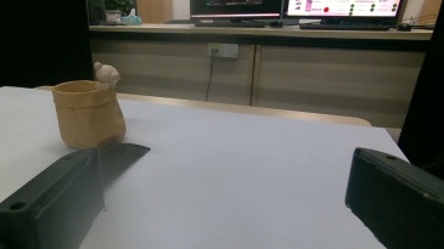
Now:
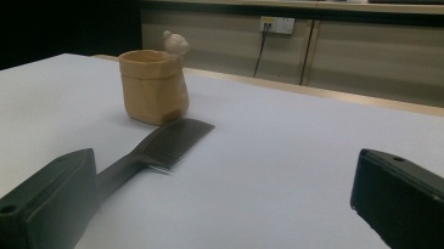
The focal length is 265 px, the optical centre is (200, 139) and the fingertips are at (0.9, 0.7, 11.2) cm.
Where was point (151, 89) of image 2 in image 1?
[84, 117]
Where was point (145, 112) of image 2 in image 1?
[80, 140]
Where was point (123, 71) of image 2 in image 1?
[56, 101]
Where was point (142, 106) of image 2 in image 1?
[77, 134]
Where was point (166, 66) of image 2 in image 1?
[97, 95]
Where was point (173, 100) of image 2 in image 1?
[108, 126]
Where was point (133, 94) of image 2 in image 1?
[67, 123]
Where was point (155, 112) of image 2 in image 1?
[90, 139]
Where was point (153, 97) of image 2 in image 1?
[87, 125]
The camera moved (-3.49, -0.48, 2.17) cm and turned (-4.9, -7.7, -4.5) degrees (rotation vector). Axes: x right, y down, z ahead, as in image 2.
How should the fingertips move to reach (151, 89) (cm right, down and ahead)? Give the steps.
Match in image 1: (84, 117)
Lens distortion: small
Without the rotation = (84, 117) rotated by (4.9, 7.7, 4.5) degrees = (126, 88)
Shift in x = 126 - 151 = -25 px
Pixels from centre = 126 - 200 = -74 px
Depth = (focal length * move right - pixels from centre * move ahead) / shift = (265 * (-3.49) - (-74) * 2.17) / (-25) = (-924.85 - (-160.58)) / (-25) = -764.27 / (-25) = 30.6 cm
Right of the camera = (x - centre x) * depth / focal length = (151 - 200) * 30.6 / 265 = -5.7 cm
Down from the camera = (y - centre y) * depth / focal length = (89 - 139) * 30.6 / 265 = -5.8 cm
Offset = (right, down, depth) - fingertips = (-5.7, -5.8, 30.6) - (0.9, 0.7, 11.2) = (-6.6, -6.5, 19.4) cm
Between the fingers? no
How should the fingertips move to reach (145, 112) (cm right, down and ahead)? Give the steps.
Match in image 1: (80, 140)
Lens distortion: small
Without the rotation = (80, 140) rotated by (4.9, 7.7, 4.5) degrees = (121, 110)
Shift in x = 121 - 145 = -24 px
Pixels from centre = 121 - 200 = -79 px
Depth = (focal length * move right - pixels from centre * move ahead) / shift = (265 * (-3.49) - (-79) * 2.17) / (-24) = (-924.85 - (-171.43)) / (-24) = -753.42 / (-24) = 31.4 cm
Right of the camera = (x - centre x) * depth / focal length = (145 - 200) * 31.4 / 265 = -6.5 cm
Down from the camera = (y - centre y) * depth / focal length = (112 - 139) * 31.4 / 265 = -3.2 cm
Offset = (right, down, depth) - fingertips = (-6.5, -3.2, 31.4) - (0.9, 0.7, 11.2) = (-7.4, -3.9, 20.2) cm
Between the fingers? no
